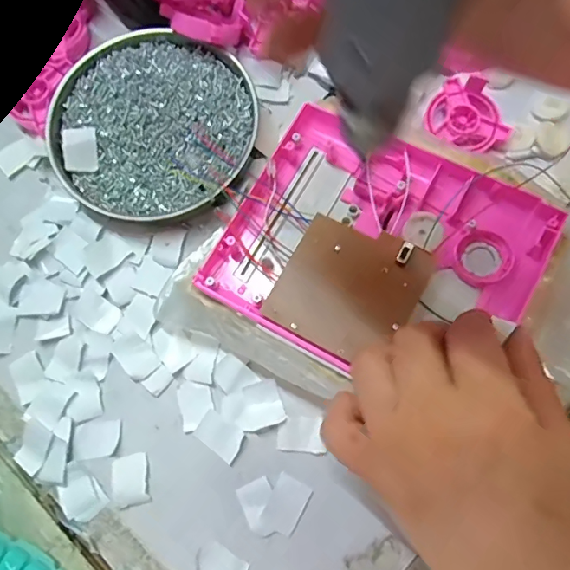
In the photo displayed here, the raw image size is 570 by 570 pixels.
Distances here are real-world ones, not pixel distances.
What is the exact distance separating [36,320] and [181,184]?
12.7 centimetres

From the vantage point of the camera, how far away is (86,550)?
0.908ft

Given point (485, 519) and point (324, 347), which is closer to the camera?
point (485, 519)

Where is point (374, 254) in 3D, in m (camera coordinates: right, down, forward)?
(0.050, -0.017, 0.272)

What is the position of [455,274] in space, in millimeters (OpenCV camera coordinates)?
(95, -6, 274)

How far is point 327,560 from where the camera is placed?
27.3cm

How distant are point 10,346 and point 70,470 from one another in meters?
0.088

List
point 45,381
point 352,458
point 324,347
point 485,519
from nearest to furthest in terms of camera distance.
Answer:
point 485,519 < point 352,458 < point 324,347 < point 45,381

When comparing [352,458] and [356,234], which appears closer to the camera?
[352,458]

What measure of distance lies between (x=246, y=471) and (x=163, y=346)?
90 mm

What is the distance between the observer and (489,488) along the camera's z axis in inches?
7.16

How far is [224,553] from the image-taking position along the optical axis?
27.6cm

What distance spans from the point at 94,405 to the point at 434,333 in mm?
206

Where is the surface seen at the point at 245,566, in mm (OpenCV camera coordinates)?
(-22, 158, 274)

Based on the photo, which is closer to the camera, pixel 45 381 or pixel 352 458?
pixel 352 458

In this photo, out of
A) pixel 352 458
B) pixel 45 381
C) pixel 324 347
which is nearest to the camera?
pixel 352 458

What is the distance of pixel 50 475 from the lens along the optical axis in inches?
11.29

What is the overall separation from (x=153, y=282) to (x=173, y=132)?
102 mm

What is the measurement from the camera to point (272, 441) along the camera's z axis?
0.947 feet

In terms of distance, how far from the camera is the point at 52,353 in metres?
0.307

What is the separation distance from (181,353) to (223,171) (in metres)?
0.120

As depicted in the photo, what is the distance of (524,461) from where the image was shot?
0.599 ft

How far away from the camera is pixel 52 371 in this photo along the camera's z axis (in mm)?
305
